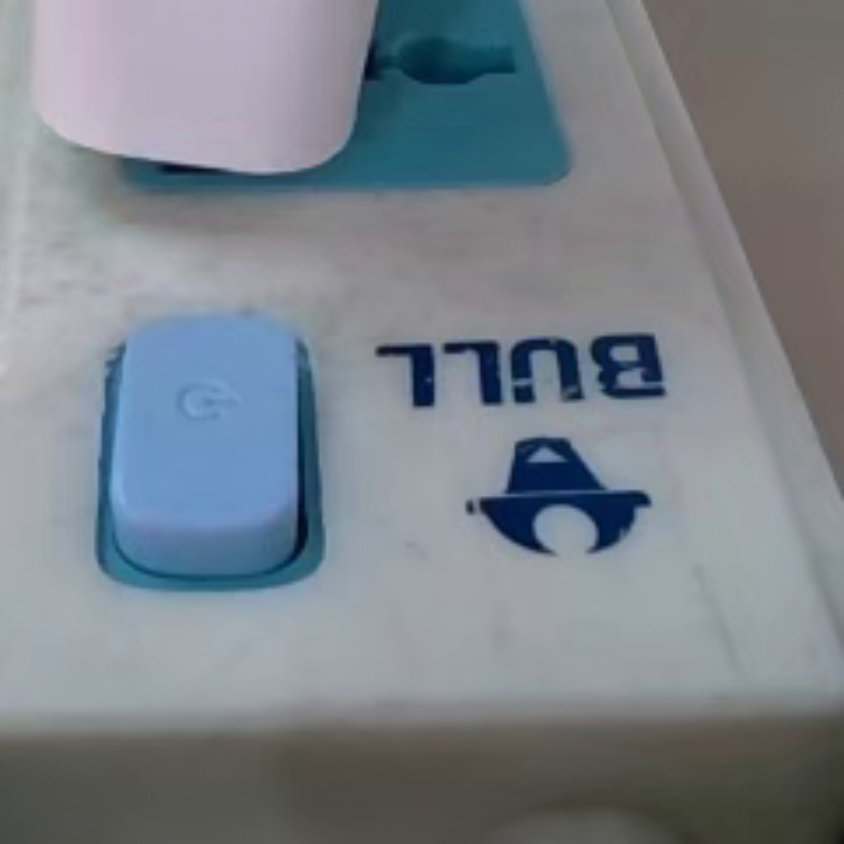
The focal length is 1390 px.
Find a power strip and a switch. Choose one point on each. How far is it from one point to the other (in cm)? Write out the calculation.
Power strip: pixel (376, 478), depth ≈ 7.9 cm
Switch: pixel (197, 450), depth ≈ 7.6 cm
Difference in the image plane ≈ 1.0 cm
Depth difference = 7.9 - 7.6 = 0.3 cm
Total distance = √(difference in the image plane² + depth difference²) = √(1.0² + 0.3²) = 1.0 cm
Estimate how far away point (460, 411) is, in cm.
8.2
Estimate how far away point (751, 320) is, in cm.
8.8
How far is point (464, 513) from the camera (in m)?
0.077
